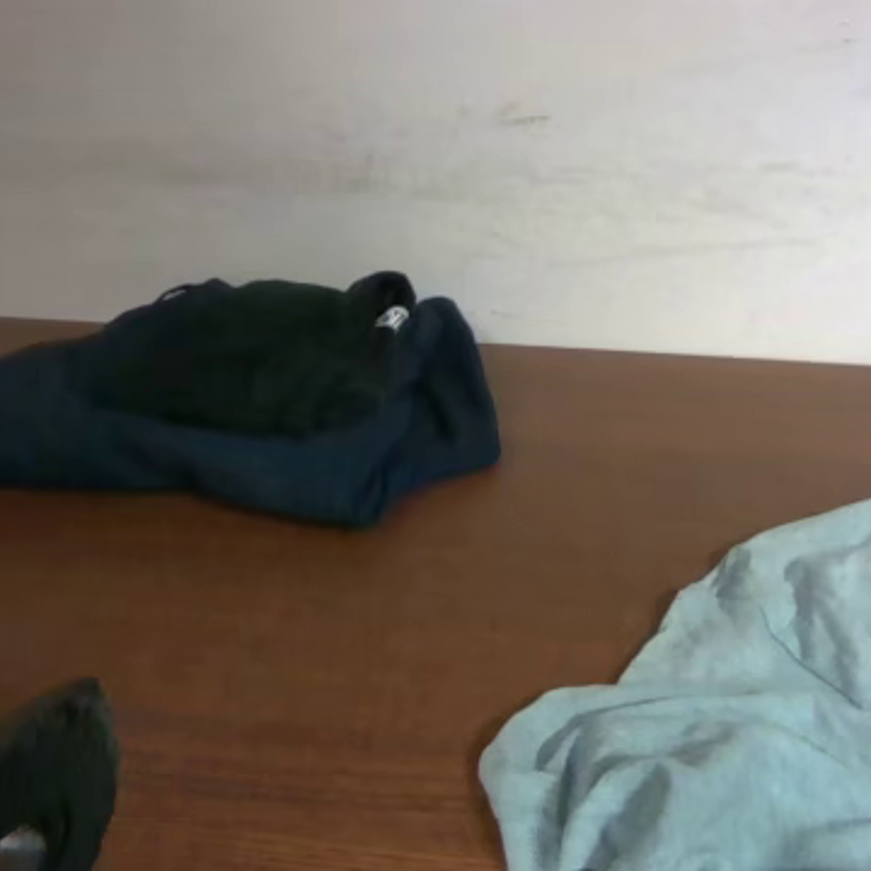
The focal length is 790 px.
How far left or right should I steer the arm to line up with the dark navy garment located at (13, 431) in cm? A rough figure will do.
Answer: left: 26 centimetres
Along the line the hand is pointing, how far ahead of the fingertips does the dark navy garment located at (13, 431) lie in cm? A rough figure will do.
Answer: 30 centimetres
